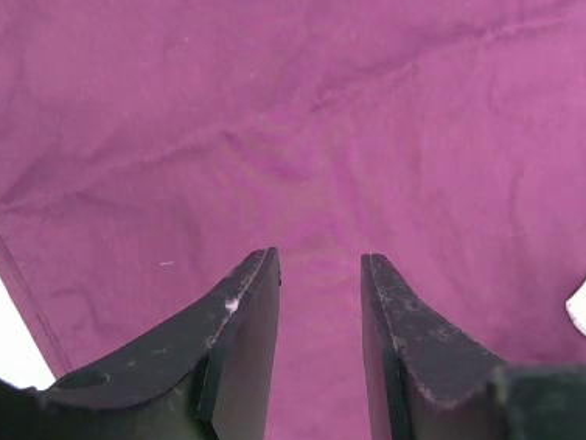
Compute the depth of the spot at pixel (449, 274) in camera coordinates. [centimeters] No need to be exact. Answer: 40 centimeters
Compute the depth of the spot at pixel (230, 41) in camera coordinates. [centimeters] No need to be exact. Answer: 33 centimeters
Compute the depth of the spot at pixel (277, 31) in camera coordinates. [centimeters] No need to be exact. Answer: 33 centimeters
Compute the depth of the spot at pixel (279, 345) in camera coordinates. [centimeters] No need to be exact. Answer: 38 centimeters
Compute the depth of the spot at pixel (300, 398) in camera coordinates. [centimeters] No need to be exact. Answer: 39 centimeters
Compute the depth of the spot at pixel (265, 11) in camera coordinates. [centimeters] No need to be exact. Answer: 33 centimeters
